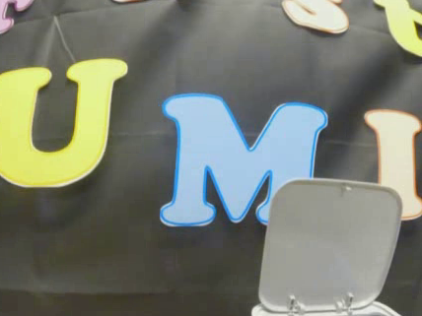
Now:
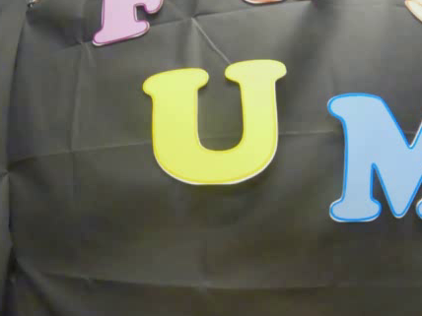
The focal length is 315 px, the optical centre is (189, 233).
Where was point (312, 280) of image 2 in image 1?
[141, 285]
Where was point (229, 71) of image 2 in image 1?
[71, 70]
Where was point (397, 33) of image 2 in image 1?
[261, 33]
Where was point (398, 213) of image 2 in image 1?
[236, 217]
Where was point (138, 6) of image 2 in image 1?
[10, 3]
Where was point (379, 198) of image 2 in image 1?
[213, 201]
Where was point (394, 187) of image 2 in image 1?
[231, 190]
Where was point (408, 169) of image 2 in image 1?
[247, 172]
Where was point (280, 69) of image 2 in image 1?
[121, 68]
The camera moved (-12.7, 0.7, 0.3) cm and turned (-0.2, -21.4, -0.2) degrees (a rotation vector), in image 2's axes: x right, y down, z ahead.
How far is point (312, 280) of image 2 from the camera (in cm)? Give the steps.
Same point in image 1: (141, 285)
Lens distortion: too large to triangulate
Estimated depth ~ 66.9 cm
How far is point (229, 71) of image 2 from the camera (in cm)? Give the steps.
Same point in image 1: (71, 70)
Lens distortion: too large to triangulate
Estimated depth ~ 67.6 cm
